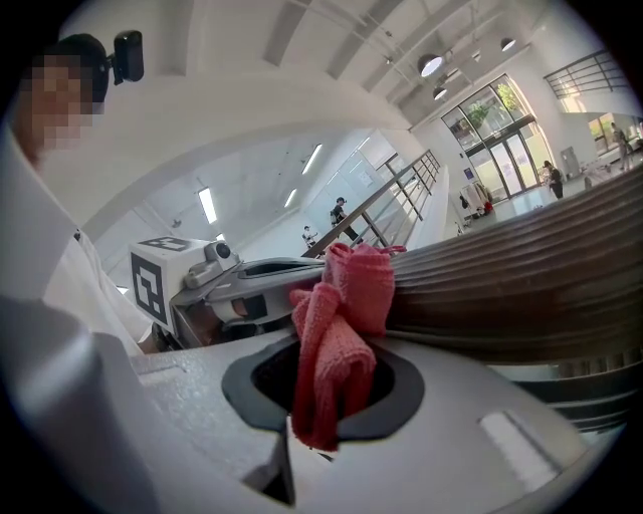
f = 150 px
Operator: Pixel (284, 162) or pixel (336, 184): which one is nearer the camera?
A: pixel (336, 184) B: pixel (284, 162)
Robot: B
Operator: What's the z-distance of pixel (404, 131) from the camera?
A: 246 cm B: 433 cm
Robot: B
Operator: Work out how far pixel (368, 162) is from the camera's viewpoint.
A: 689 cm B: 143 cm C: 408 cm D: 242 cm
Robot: C
